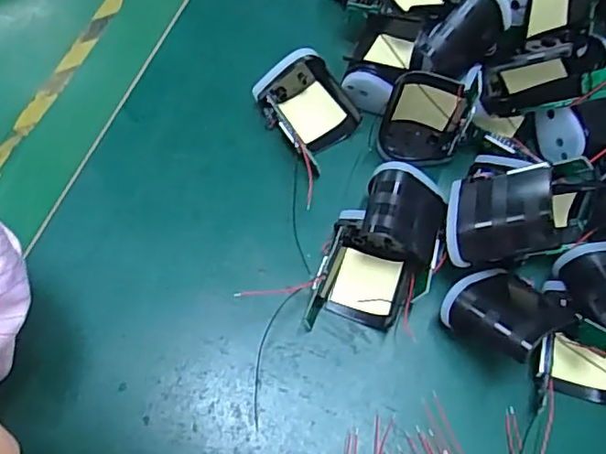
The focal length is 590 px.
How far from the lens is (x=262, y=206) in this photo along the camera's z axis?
26.9cm

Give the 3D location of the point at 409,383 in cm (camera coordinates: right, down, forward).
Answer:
(4.3, 6.2, 23.6)

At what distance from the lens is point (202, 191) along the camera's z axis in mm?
270

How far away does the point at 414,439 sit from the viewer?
0.227 meters

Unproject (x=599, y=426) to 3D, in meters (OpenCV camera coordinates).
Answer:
(0.116, 0.078, 0.231)

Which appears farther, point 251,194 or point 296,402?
point 251,194

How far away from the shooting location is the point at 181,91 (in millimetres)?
289

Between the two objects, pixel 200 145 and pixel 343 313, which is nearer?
pixel 343 313

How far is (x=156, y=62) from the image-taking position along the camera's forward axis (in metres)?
0.296

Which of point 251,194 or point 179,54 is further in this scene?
point 179,54

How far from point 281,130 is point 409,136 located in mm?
60

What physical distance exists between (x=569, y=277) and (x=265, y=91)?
0.510 ft

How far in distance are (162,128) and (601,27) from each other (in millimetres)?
228

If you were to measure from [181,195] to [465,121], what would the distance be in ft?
0.422

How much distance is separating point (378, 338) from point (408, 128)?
100 mm

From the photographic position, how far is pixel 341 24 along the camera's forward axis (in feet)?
1.001

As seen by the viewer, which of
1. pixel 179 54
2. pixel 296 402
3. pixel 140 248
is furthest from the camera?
pixel 179 54

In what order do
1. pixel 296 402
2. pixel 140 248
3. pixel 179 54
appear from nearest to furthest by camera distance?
pixel 296 402 → pixel 140 248 → pixel 179 54

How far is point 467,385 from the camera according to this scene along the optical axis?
0.242 m

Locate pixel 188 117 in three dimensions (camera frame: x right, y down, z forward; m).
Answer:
(-0.055, -0.052, 0.284)

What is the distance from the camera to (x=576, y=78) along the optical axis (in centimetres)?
26.0

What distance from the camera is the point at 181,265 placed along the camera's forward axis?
9.92 inches

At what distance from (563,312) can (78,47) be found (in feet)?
4.044
